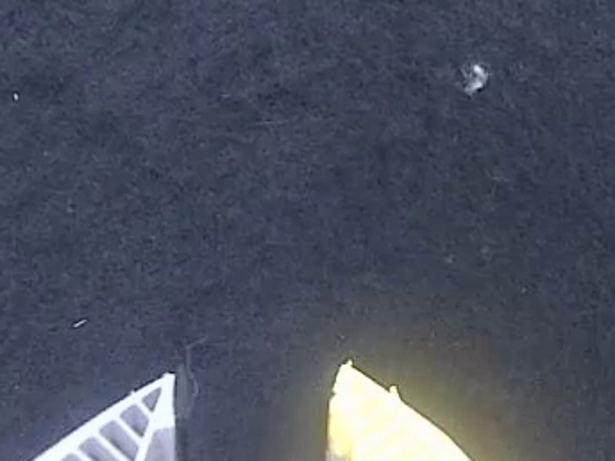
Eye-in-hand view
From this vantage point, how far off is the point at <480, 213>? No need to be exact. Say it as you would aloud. Nine inches.
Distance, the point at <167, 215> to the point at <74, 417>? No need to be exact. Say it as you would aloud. Two inches.
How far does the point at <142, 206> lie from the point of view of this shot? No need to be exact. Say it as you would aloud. Eight inches.
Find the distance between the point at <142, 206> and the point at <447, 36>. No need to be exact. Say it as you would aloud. Four inches.
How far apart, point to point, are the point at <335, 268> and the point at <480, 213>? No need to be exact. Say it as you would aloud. Two inches.
